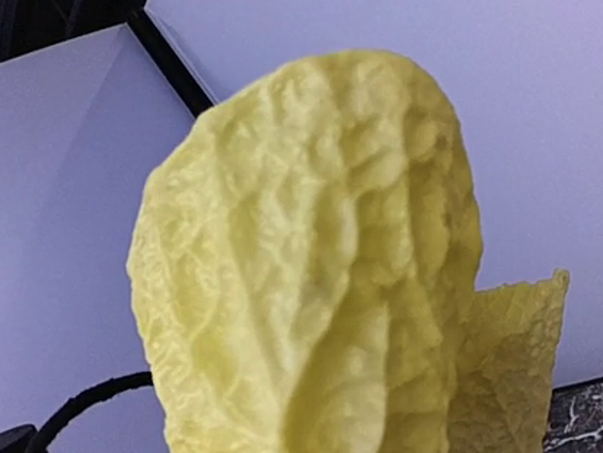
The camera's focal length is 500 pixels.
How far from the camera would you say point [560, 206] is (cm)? 56.5 cm
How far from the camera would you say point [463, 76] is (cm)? 56.9 cm
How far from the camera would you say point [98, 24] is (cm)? 271.9 cm
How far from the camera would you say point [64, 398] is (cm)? 57.7 cm
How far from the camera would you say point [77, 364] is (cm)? 60.4 cm
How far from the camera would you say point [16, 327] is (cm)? 57.5 cm
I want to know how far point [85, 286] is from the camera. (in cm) 65.0 cm
